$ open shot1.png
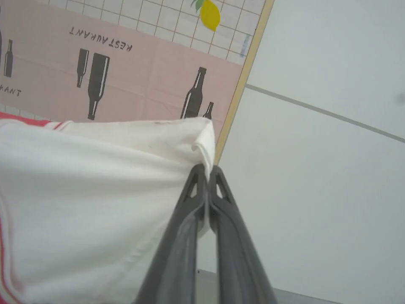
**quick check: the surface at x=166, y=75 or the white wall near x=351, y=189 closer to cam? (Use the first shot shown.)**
The surface at x=166, y=75.

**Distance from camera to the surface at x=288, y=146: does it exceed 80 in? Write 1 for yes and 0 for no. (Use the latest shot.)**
0

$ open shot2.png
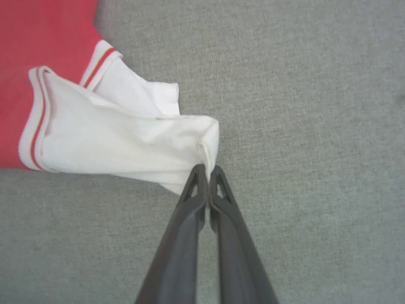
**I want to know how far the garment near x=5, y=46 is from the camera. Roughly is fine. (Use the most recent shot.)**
Approx. 6 in.

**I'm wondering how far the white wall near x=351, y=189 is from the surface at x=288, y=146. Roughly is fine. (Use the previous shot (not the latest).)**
Approx. 13 in.

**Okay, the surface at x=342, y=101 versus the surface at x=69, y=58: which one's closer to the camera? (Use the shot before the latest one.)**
The surface at x=69, y=58.

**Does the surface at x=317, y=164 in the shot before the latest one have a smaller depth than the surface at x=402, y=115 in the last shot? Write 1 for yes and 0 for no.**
0

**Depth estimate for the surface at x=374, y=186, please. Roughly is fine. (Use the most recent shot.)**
Approx. 5 in.

